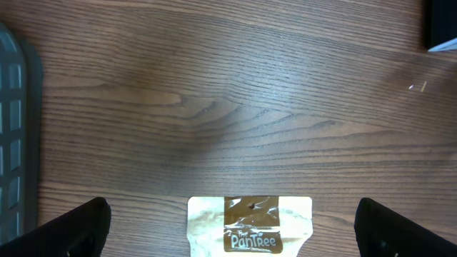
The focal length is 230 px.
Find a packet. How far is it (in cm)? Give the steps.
Pixel: (240, 225)
Edge pixels: (187, 226), (311, 226)
Span in pixels = 311 - 187 = 124 px
Physical span ~ 15.7 cm
Depth = focal length * physical span / span in pixels = 230 * 15.7 / 124 = 29.1 cm
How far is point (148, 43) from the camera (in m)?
0.250
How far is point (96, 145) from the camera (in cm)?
26.4
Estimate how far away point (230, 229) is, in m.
0.276
